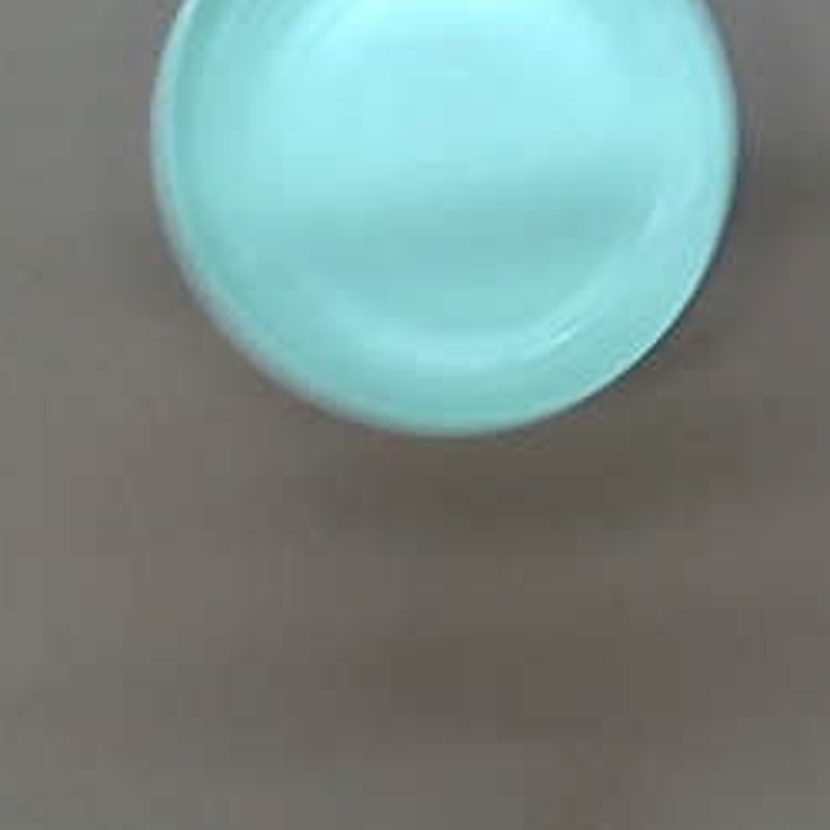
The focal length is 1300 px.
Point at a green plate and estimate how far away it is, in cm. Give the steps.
Position in the image: (441, 118)
Edge pixels: (155, 138), (735, 138)
Span in pixels = 735 - 155 = 580 px
Real span ~ 19.7 cm
Distance from the camera = focal length * real span / span in pixels = 1300 * 19.7 / 580 = 44.2 cm
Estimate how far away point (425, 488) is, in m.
0.517
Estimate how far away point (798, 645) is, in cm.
54.5
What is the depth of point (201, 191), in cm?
45.2
